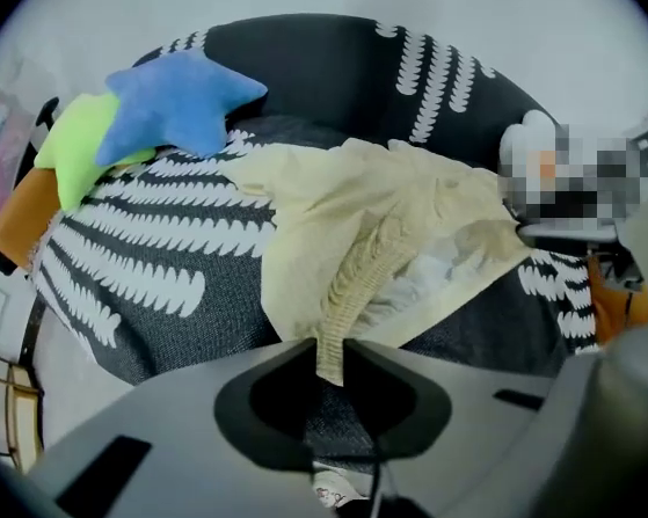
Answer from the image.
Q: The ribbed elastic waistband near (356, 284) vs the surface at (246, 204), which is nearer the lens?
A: The ribbed elastic waistband near (356, 284).
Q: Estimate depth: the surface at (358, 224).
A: About 15.6 cm.
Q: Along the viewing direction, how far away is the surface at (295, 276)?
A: About 13.8 cm.
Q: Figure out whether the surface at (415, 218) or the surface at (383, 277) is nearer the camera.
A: The surface at (383, 277).
